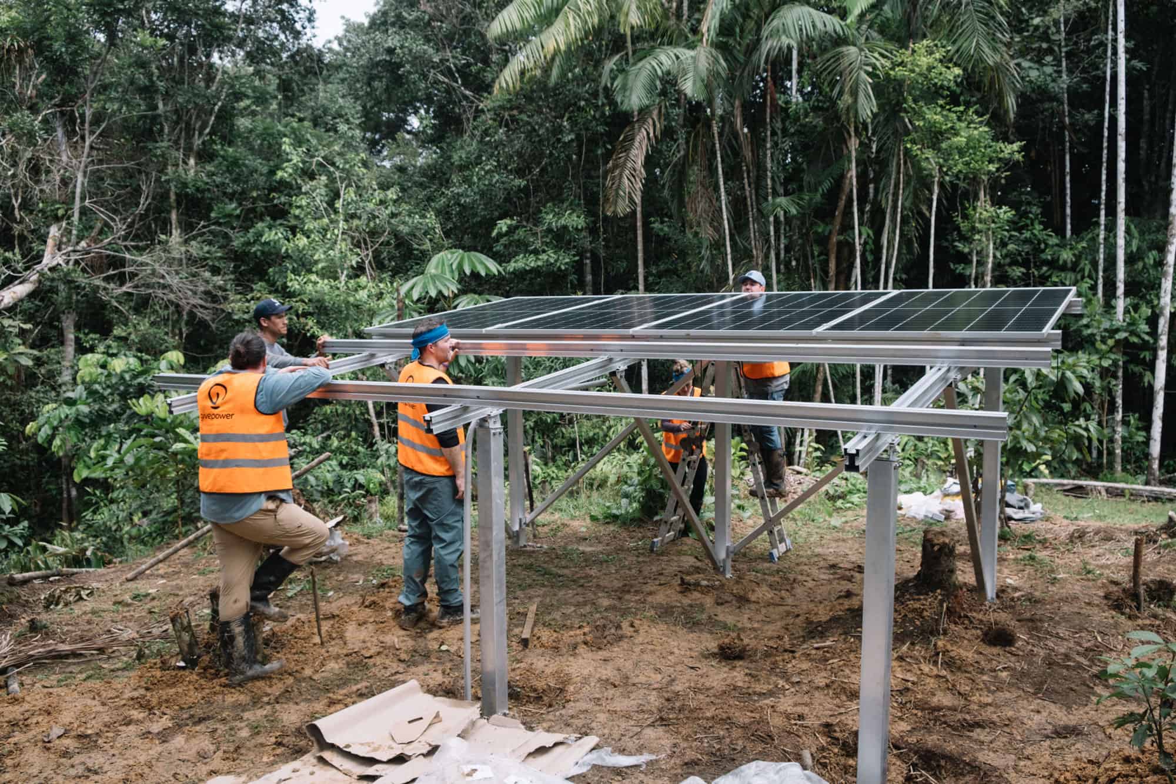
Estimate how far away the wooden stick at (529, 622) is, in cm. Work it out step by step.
Opposite edges: (534, 602), (523, 647)
Real size ≈ 32.5 cm
Apparent size = √((534 - 523)² + (647 - 602)²) = 46 px
Focal length ≈ 810 px
Distance = focal length × real size / apparent size = 810 × 32.5 / 46 = 572.3 cm
